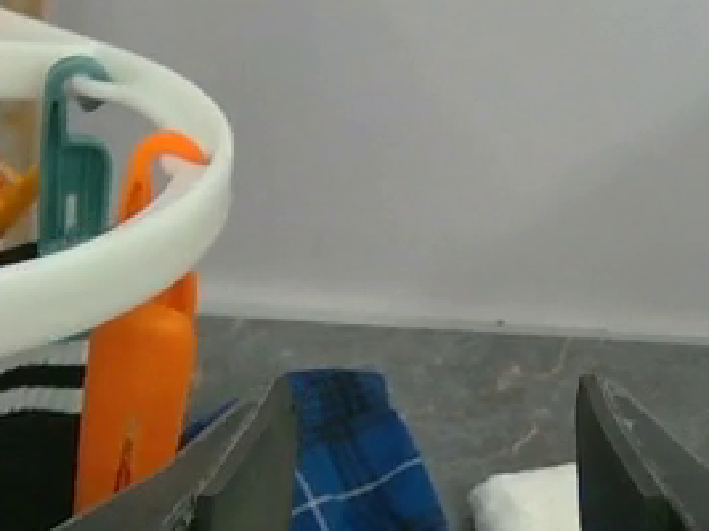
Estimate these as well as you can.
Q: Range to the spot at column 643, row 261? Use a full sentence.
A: Seen from the camera, the spot at column 643, row 261 lies at a depth of 94.4 centimeters.
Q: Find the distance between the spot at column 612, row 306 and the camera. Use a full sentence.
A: Relative to the camera, the spot at column 612, row 306 sits at a depth of 98.2 centimeters.
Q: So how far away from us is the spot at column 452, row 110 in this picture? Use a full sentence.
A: The spot at column 452, row 110 sits 79.9 centimeters from the camera.
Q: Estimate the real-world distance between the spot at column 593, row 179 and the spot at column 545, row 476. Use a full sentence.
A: As the crow flies, the spot at column 593, row 179 to the spot at column 545, row 476 is 25.3 centimeters.
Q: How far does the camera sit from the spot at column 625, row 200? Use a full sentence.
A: In this image, the depth of the spot at column 625, row 200 is roughly 88.6 centimeters.
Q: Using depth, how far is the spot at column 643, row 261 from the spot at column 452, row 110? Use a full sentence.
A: The spot at column 643, row 261 and the spot at column 452, row 110 sit about 26.7 centimeters from each other.
